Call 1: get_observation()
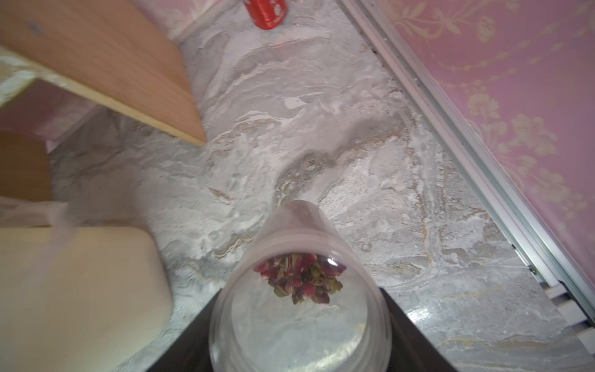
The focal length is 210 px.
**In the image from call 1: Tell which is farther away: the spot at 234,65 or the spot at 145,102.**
spot at 234,65

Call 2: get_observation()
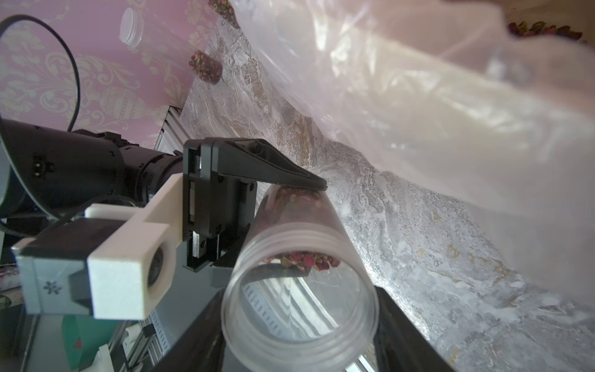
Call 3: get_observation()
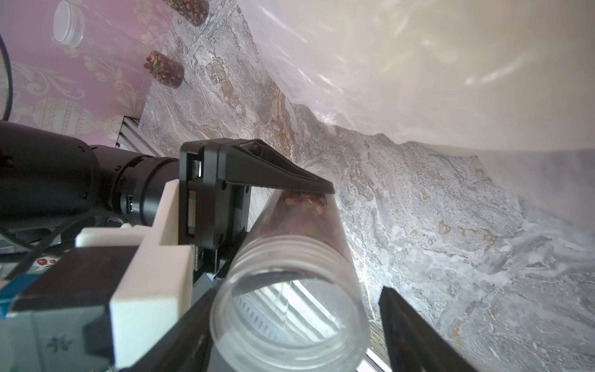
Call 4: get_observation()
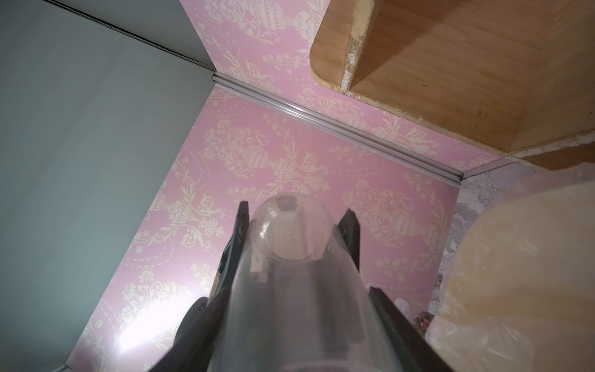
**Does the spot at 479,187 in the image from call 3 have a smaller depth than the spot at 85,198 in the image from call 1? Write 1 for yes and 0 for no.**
1

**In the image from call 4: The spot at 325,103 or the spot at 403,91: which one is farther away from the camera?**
spot at 325,103

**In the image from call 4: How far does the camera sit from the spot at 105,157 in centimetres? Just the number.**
81.1

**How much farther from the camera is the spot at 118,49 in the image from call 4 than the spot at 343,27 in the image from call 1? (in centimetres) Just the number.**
57.7

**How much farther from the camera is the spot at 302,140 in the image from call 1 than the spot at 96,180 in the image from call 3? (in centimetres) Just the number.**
19.0

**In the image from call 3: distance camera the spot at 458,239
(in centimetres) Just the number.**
25.6

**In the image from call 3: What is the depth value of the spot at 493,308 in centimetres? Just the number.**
24.2

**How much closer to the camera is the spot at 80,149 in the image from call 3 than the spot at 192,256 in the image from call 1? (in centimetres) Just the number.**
21.4

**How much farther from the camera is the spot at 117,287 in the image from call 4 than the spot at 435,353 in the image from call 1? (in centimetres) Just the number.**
64.5

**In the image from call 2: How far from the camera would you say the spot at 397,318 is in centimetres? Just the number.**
7.4

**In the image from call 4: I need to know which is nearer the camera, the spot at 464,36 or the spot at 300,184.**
spot at 464,36

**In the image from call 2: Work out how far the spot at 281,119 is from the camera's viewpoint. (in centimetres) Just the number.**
40.0

